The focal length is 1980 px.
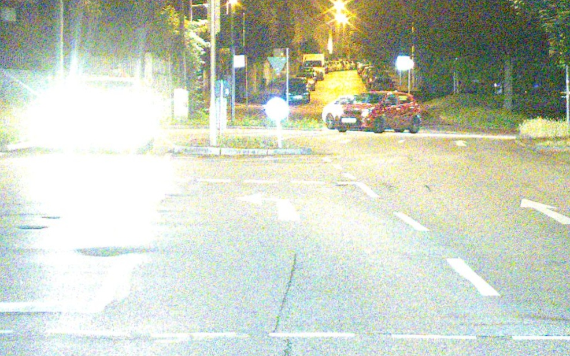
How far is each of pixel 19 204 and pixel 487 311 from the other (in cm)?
1120

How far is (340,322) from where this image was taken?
1281cm

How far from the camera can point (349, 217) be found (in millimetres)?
22614

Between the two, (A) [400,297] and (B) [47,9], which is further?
(B) [47,9]

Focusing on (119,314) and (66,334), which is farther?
(119,314)

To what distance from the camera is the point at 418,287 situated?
15105 mm

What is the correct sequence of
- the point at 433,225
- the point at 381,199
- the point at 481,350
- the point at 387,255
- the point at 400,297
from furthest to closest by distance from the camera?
the point at 381,199 > the point at 433,225 > the point at 387,255 > the point at 400,297 > the point at 481,350

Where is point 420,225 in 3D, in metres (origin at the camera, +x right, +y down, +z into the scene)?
(1.44, 0.49, 20.98)

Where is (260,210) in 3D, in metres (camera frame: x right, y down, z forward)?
(-0.28, 0.37, 23.11)

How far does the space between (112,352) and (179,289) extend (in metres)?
3.33

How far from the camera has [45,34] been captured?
6988cm

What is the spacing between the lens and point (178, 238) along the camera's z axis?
1893cm

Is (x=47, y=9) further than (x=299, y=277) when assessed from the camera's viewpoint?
Yes

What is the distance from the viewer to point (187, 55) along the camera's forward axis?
77088mm

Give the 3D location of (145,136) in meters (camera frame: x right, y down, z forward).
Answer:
(-2.75, -0.81, 39.38)

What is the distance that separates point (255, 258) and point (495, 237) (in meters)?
3.46

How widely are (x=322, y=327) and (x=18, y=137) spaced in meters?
27.5

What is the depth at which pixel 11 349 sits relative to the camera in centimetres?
1134

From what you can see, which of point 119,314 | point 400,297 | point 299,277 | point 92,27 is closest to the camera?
point 119,314

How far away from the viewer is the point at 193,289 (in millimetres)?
14829

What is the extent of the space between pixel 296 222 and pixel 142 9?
183 feet

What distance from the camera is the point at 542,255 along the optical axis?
17864 millimetres

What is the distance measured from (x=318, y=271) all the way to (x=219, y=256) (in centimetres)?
140
